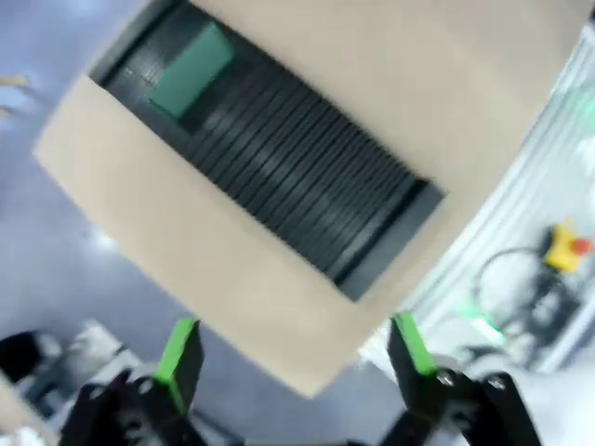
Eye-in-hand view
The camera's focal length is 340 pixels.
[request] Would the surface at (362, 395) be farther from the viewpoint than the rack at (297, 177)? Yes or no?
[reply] yes
